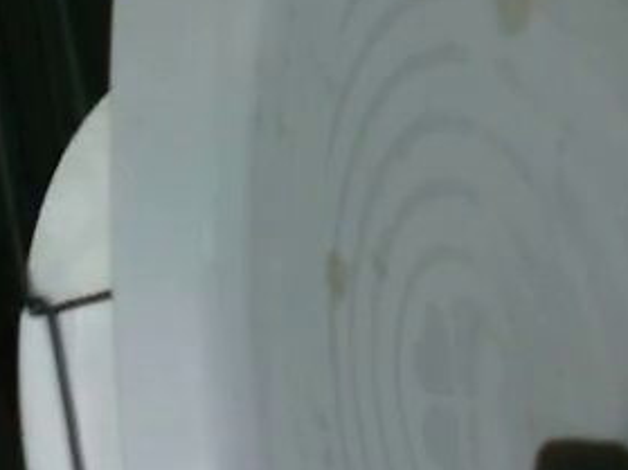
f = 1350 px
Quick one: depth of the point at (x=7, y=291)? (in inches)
15.5 inches.

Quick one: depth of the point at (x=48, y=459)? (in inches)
14.5 inches.

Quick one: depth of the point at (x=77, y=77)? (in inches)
16.4 inches.

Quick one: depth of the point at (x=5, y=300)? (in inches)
15.4 inches.

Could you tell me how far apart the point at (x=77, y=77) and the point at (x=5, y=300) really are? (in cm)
7.5 centimetres.

